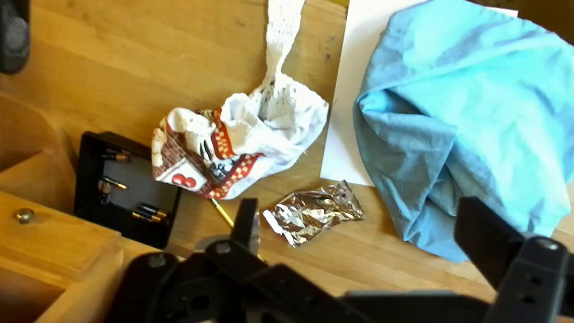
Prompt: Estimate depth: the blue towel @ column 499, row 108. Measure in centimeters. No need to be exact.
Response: approximately 45 cm

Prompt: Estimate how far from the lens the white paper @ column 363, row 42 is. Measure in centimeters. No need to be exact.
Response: approximately 50 cm

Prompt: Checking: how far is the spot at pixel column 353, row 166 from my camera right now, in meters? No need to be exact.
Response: approximately 0.58 m

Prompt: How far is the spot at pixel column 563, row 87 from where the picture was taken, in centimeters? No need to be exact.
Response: approximately 44 cm

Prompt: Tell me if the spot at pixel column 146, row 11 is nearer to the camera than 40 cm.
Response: no

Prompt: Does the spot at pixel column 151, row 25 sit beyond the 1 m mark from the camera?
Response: no

